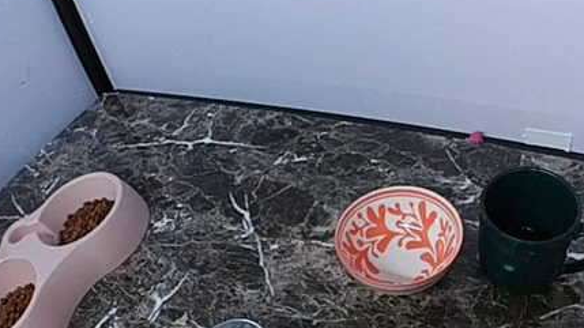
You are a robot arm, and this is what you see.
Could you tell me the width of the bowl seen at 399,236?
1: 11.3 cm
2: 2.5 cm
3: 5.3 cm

1

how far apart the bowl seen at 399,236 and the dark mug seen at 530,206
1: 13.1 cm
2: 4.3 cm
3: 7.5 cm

1

